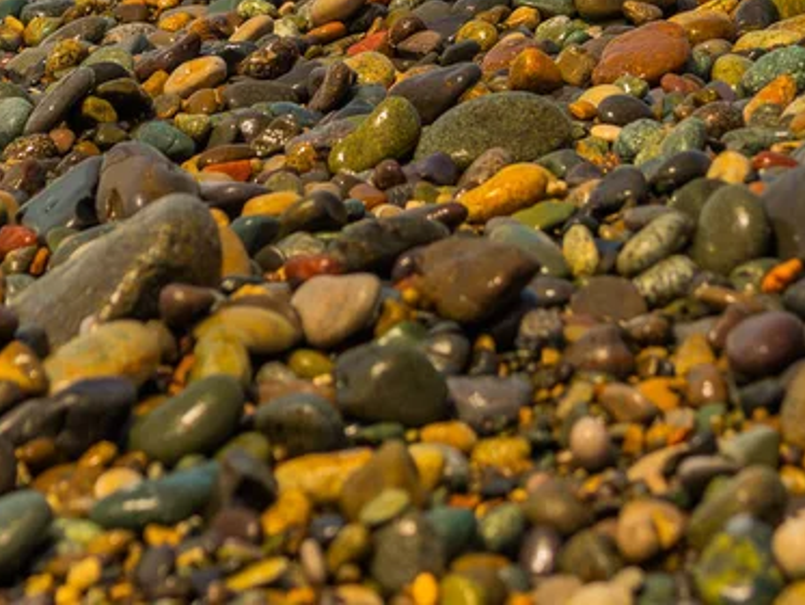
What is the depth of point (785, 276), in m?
3.30
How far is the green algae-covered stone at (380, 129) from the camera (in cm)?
482.8
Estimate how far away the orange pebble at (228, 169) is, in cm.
496.9
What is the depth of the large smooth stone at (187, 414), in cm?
293.2
